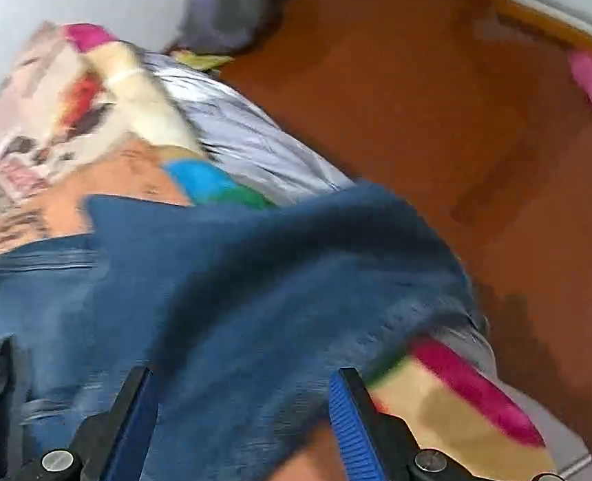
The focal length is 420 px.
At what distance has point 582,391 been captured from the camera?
1.732ft

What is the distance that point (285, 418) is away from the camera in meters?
0.142

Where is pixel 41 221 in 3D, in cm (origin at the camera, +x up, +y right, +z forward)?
(1.9, -20.5, 30.2)

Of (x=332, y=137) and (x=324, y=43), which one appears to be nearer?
(x=332, y=137)

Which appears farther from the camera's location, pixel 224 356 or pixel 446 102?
pixel 446 102

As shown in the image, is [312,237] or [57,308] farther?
[57,308]

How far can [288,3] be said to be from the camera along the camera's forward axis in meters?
1.329

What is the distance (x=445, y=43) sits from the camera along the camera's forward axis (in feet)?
3.107

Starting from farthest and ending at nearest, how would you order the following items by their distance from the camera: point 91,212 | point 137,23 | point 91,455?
point 137,23
point 91,212
point 91,455

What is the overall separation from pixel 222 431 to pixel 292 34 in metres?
1.306

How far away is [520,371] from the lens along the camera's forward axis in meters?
0.590

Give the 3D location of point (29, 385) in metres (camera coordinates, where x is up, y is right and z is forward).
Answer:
(-0.081, -0.148, 0.196)

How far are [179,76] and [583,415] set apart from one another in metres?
0.837

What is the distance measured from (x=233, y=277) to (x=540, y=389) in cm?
61.0

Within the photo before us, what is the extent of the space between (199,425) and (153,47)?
1.563 meters

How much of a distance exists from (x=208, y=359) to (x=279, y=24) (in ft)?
4.483

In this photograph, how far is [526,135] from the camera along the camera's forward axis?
0.749 metres

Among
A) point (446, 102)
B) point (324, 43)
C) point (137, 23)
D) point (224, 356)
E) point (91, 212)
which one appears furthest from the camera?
point (137, 23)

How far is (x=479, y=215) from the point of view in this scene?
735 millimetres

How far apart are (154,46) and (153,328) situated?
152.5cm

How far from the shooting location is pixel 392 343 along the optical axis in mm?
153

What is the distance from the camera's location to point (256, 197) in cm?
28.7

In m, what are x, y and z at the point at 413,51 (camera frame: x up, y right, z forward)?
(0.478, 0.308, 0.981)
